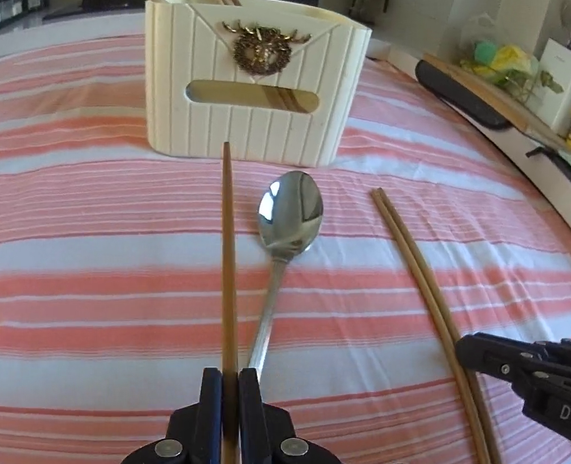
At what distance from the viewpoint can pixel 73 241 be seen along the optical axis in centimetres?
18.0

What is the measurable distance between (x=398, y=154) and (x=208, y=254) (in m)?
0.249

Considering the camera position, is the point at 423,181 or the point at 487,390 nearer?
the point at 487,390

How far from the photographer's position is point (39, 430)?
0.100 meters

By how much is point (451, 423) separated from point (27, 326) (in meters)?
0.226

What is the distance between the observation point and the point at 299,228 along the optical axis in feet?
0.660

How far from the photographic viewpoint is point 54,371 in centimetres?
12.2

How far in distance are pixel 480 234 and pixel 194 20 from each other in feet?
0.933

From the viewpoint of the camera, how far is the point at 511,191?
1.285 ft

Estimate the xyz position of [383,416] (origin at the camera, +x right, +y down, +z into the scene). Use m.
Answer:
(0.050, 0.085, 0.146)

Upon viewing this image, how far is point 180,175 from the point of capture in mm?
243

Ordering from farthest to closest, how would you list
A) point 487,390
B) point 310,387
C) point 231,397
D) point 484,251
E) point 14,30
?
point 14,30 > point 484,251 > point 487,390 > point 310,387 > point 231,397

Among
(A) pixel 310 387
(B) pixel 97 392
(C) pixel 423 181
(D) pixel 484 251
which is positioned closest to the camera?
(B) pixel 97 392

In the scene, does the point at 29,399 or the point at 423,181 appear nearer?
the point at 29,399

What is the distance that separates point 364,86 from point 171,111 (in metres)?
0.379

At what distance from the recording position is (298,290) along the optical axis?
0.626ft

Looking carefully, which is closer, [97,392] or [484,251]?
[97,392]

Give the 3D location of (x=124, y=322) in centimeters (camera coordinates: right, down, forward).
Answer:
(-7.7, 4.2, 15.1)

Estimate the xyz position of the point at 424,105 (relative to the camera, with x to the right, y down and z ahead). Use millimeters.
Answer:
(243, -222, 542)

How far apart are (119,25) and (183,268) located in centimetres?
60.9

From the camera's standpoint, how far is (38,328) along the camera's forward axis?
13.4cm

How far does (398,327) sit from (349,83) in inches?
6.84

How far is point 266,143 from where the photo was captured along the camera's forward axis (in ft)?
0.880
